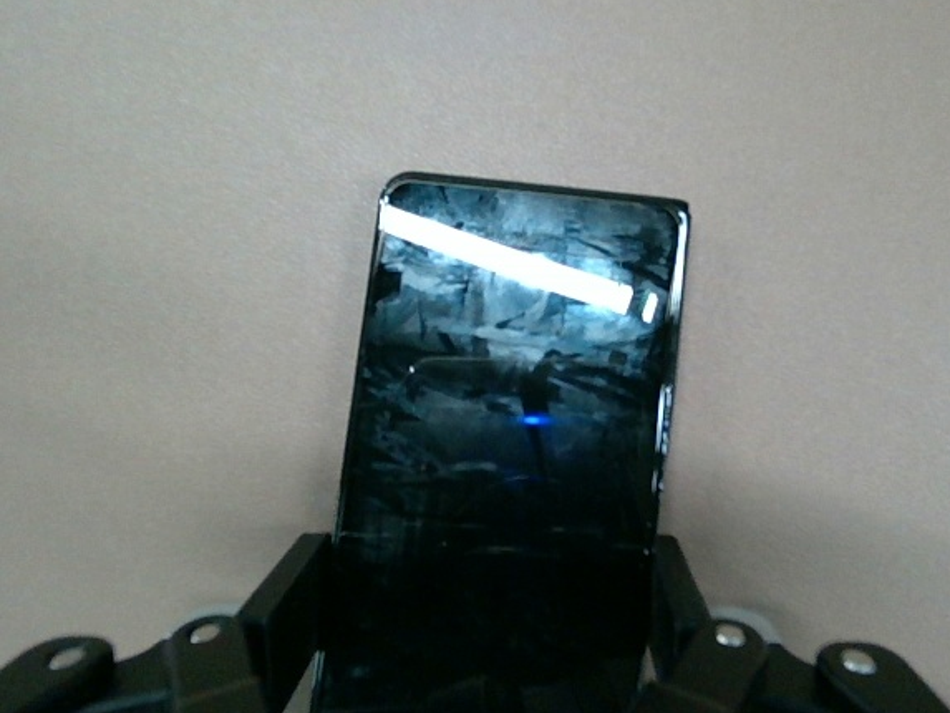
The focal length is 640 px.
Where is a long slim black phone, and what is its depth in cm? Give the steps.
Location: (514, 383)
Edges: (478, 675), (535, 185)
Size in pixels = sqrt((535 - 478)**2 + (675 - 185)**2) = 493 px
Real size ~ 10.8 cm
Distance from the camera = focal length * real size / size in pixels = 640 * 10.8 / 493 = 14.0 cm
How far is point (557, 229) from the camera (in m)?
0.14
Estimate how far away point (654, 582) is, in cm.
13.5
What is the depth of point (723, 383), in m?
0.15
